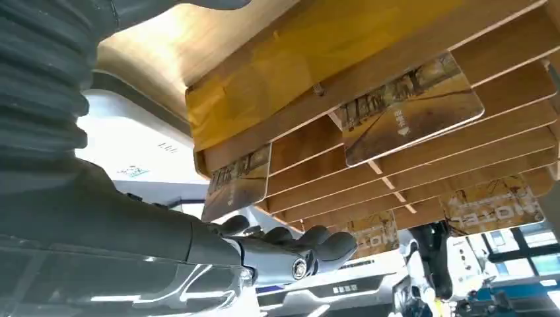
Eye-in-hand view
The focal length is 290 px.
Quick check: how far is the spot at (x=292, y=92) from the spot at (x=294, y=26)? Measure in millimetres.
43 millimetres

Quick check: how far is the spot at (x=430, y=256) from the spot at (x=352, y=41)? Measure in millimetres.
2009 millimetres

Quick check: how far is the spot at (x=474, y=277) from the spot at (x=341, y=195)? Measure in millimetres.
1999 millimetres

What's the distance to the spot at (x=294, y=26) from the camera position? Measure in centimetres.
17.7 centimetres

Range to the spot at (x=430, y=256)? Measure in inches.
71.2 inches

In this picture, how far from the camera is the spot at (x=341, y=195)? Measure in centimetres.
23.8 centimetres

